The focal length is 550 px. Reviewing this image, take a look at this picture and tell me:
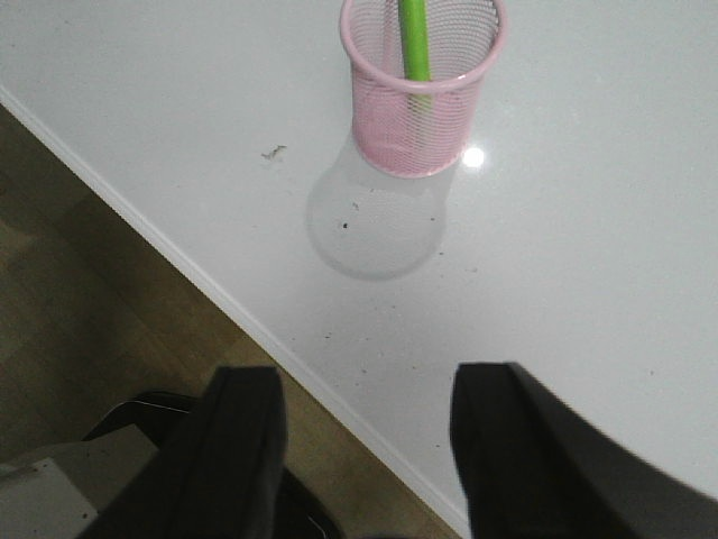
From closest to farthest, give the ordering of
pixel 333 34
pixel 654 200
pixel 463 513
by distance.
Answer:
pixel 463 513 < pixel 654 200 < pixel 333 34

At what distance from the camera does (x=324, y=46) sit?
16.43 inches

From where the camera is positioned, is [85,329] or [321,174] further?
[85,329]

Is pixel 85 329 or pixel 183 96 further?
pixel 85 329

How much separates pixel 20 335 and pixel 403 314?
114.9 cm

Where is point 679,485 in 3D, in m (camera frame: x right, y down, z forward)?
(0.042, 0.030, 0.072)

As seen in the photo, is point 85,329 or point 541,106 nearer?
point 541,106

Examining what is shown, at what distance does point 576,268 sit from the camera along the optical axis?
0.348 metres

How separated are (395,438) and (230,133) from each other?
233 millimetres

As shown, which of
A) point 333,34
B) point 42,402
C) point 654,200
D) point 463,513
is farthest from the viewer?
point 42,402

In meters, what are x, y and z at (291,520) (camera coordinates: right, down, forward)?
(-0.106, 0.434, 0.917)

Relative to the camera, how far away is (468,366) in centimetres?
10.9

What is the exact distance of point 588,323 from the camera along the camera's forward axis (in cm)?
33.5

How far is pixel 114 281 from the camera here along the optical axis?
1239 millimetres

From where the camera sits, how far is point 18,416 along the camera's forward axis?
113.8cm

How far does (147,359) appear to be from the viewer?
3.849 feet

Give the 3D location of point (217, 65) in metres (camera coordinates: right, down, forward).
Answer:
(-0.103, -0.141, 0.412)

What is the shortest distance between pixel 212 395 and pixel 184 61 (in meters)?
0.373

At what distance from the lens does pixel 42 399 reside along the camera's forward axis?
1.149 metres

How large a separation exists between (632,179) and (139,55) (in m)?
0.362

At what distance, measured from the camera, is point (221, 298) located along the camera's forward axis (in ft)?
1.138

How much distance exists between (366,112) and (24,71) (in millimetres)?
270

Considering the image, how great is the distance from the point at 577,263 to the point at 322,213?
166 mm
